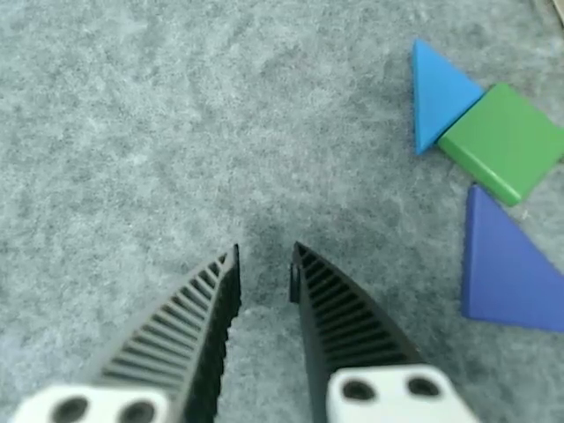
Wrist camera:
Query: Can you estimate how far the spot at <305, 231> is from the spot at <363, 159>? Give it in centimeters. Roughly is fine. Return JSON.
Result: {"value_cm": 4}
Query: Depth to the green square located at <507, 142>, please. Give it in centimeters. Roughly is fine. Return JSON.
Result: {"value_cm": 14}
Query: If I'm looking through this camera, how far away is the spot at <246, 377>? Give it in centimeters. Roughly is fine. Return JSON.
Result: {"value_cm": 14}
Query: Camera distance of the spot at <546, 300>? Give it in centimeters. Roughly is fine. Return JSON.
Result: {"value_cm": 13}
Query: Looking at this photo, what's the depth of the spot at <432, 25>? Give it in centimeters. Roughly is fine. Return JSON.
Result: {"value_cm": 17}
